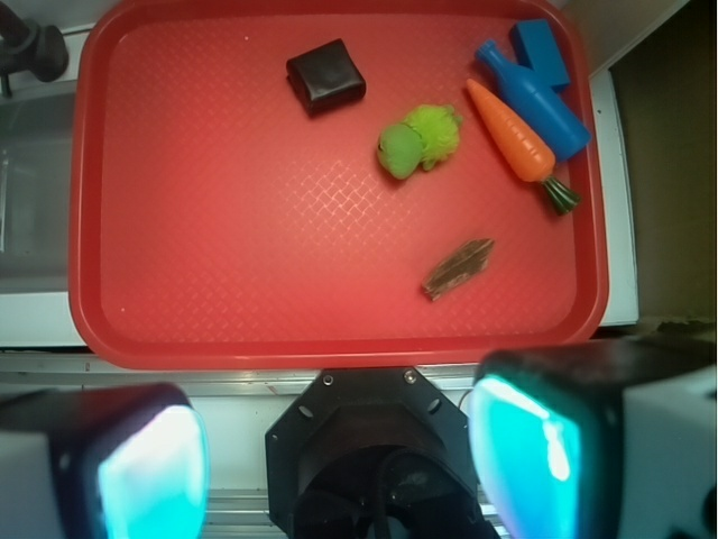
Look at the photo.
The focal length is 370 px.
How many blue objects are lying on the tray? There are two blue objects on the tray.
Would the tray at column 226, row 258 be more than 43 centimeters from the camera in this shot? No
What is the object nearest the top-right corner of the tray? It is a blue rectangular block.
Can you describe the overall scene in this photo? A red tray with a textured surface holds a handful of small objects, including a toy carrot, a blue bottle, a green toy and a dark block. Parts of the gripper, with glowing blue-green areas, show along the bottom edge of the view.
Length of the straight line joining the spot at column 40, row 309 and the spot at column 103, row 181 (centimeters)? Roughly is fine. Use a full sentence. The distance separating the spot at column 40, row 309 and the spot at column 103, row 181 is roughly 12 centimeters.
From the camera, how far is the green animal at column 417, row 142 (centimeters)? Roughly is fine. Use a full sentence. From the lens, the green animal at column 417, row 142 is about 28 centimeters away.
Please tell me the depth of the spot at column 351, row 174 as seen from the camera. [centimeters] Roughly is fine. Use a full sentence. The range from the camera to the spot at column 351, row 174 is 30 centimeters.
